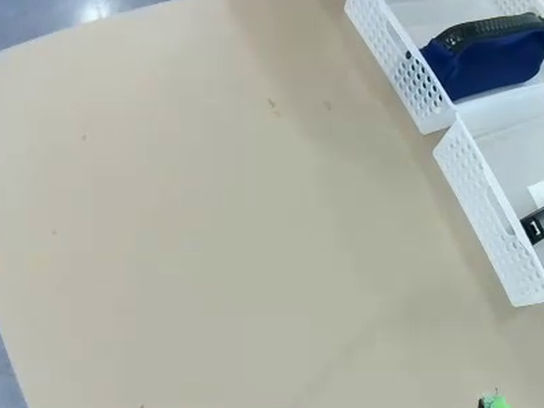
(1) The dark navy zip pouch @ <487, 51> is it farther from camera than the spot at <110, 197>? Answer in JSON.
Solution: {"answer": true}
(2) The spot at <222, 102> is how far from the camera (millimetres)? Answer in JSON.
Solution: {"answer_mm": 488}
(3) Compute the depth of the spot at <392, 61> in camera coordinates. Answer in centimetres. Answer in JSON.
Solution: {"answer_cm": 52.8}
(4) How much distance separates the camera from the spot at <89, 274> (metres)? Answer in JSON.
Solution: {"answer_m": 0.398}
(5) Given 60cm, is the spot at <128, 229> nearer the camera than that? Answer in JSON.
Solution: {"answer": true}
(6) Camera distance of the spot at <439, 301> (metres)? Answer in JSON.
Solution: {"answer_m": 0.459}
